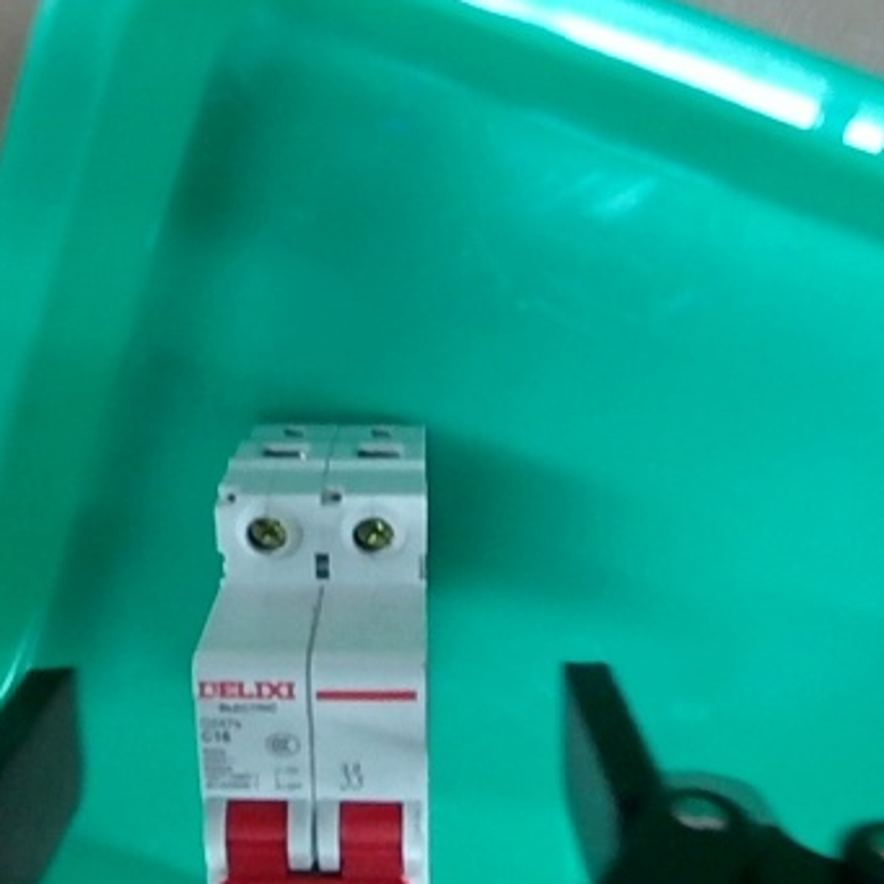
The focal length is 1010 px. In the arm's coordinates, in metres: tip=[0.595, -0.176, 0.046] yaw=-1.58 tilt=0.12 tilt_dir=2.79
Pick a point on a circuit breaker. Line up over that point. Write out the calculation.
Circuit breaker: at (317, 706)
Spot straight below the gripper: (318, 698)
Gap right in the image: about 0.001 m
Gap up in the image: about 0.008 m
Image right, in the arm's axes = (cos(yaw), sin(yaw)) = (cos(-1.58), sin(-1.58)) = (-0.009, -1.000)
Image up, in the arm's axes = (-sin(yaw), cos(yaw)) = (1.000, -0.009)
Move = gap right * image right + gap up * image up = 0.001 * (-0.009, -1.000) + 0.008 * (1.000, -0.009) = (0.008, -0.001) m
Goal = tip + move = (0.595, -0.176) + (0.008, -0.001) = (0.603, -0.177) m
Distance to move = sqrt(0.008^2 + (-0.001)^2) = 0.008 m
Lined up before the move (within 0.02 m)? 0.008 < 0.02, so yes
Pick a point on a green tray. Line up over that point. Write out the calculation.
Green tray: at (149, 99)
Spot straight below the gripper: (318, 698)
Gap right in the image: about -0.032 m
Gap up in the image: about 0.096 m
Image right, in the arm's axes = (cos(yaw), sin(yaw)) = (cos(-1.58), sin(-1.58)) = (-0.009, -1.000)
Image up, in the arm's axes = (-sin(yaw), cos(yaw)) = (1.000, -0.009)
Move = gap right * image right + gap up * image up = -0.032 * (-0.009, -1.000) + 0.096 * (1.000, -0.009) = (0.096, 0.031) m
Goal = tip + move = (0.595, -0.176) + (0.096, 0.031) = (0.691, -0.145) m
Distance to move = sqrt(0.096^2 + 0.031^2) = 0.101 m
Lined up before the move (within 0.02 m)? 0.101 >= 0.02, so no
